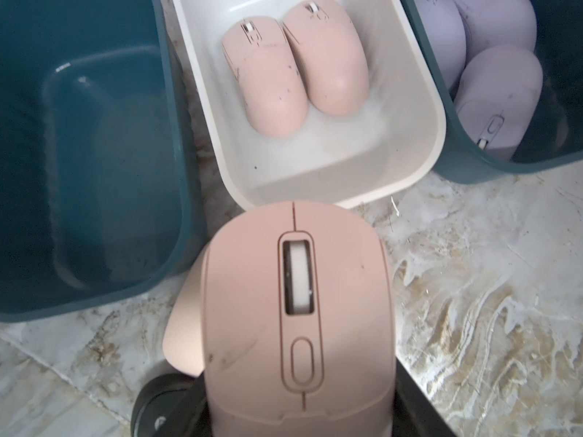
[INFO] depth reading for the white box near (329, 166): 0.227m
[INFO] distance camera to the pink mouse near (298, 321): 0.061m
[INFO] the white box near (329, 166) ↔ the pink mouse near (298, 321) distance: 0.182m
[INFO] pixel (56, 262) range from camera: 0.216m
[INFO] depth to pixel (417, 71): 0.173m
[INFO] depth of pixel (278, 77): 0.208m
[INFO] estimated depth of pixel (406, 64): 0.181m
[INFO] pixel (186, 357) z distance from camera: 0.185m
